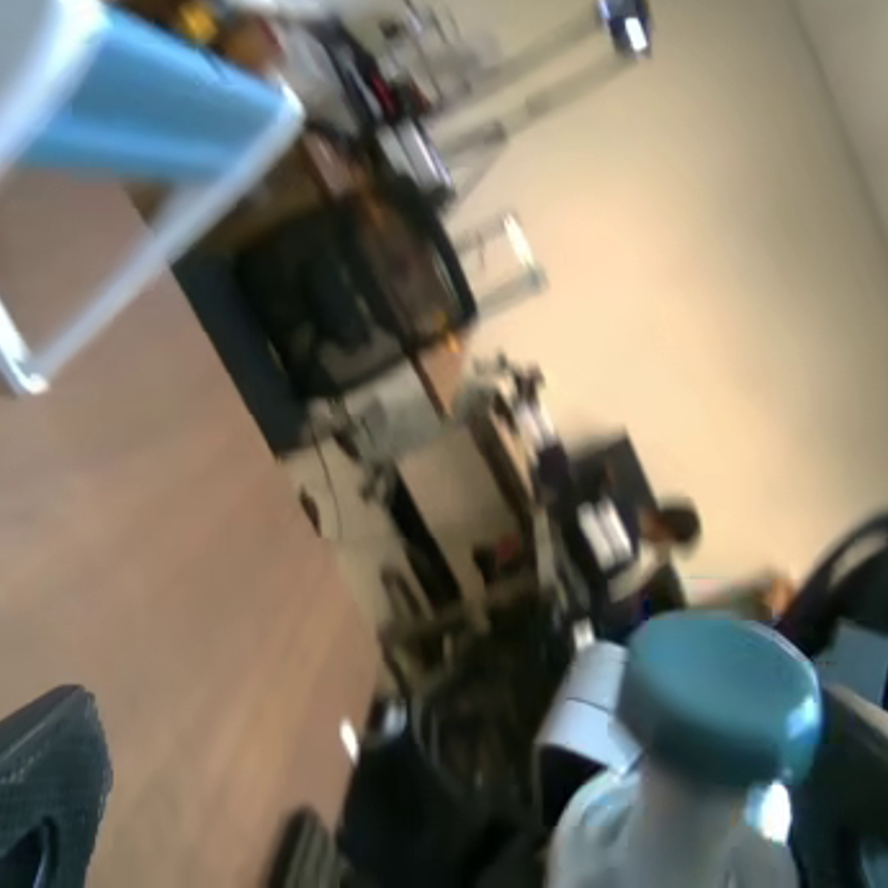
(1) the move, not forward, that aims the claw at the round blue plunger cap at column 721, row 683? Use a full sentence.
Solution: Lining up the fingers on the round blue plunger cap at column 721, row 683 means moving them 0.029 m to the right and 0.016 m up.
